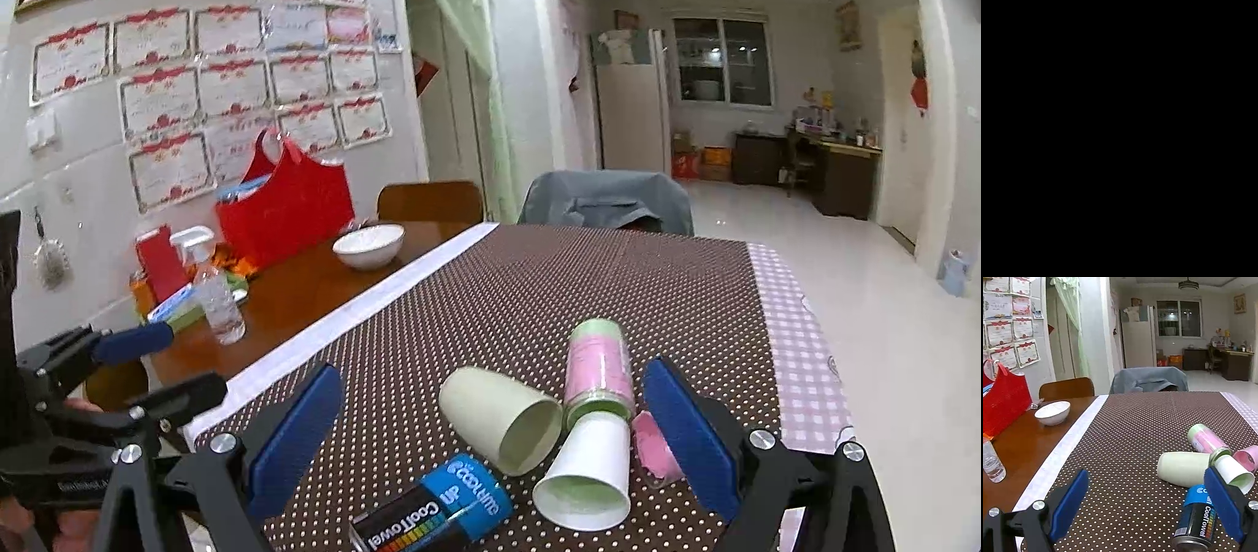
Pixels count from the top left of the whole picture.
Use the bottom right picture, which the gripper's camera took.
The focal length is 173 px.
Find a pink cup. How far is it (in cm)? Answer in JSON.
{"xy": [1249, 458], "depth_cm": 33.5}
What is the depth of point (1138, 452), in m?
0.47
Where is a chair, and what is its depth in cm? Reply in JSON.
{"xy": [1148, 379], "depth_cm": 112.1}
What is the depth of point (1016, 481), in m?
0.37
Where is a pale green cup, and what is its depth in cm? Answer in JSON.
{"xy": [1182, 468], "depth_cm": 32.8}
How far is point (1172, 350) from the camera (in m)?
4.80
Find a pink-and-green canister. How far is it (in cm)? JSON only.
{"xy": [1206, 440], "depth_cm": 40.1}
